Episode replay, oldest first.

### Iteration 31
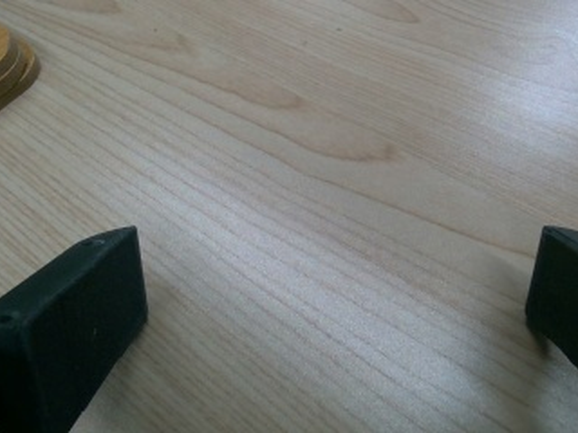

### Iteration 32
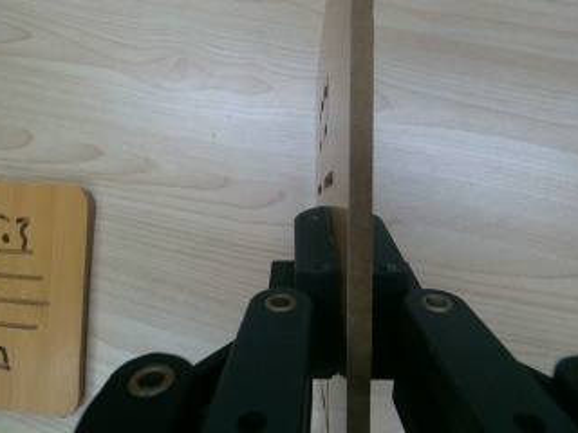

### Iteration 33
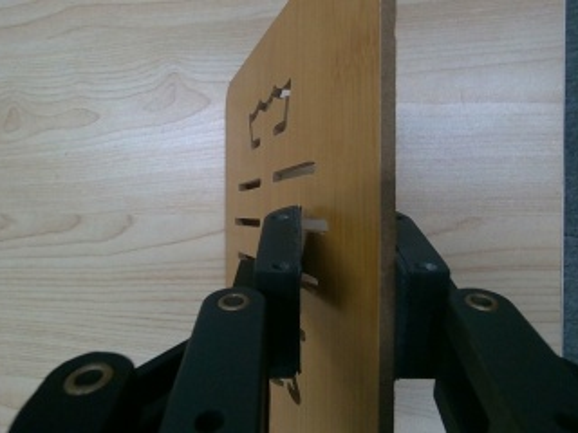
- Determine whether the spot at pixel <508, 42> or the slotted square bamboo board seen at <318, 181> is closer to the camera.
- the slotted square bamboo board seen at <318, 181>
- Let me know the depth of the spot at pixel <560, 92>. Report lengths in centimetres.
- 16.9 centimetres
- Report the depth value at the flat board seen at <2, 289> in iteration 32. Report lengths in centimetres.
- 24.5 centimetres
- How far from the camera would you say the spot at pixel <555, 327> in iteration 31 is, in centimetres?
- 7.4 centimetres
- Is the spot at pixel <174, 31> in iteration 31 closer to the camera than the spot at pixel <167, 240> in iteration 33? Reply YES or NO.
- YES
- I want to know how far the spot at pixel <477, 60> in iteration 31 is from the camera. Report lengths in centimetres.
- 13.1 centimetres
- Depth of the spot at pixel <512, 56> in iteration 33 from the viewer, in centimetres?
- 17.3 centimetres
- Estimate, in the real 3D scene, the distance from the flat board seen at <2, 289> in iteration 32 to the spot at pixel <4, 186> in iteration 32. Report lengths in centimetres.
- 6.3 centimetres
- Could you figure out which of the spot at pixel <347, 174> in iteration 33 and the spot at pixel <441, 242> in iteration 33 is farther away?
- the spot at pixel <441, 242> in iteration 33
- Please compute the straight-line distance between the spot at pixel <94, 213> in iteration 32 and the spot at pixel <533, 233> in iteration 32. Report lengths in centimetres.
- 25.1 centimetres
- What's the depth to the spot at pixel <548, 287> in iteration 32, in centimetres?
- 19.8 centimetres
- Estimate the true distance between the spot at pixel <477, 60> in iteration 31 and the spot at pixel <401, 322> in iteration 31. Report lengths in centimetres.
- 9.5 centimetres
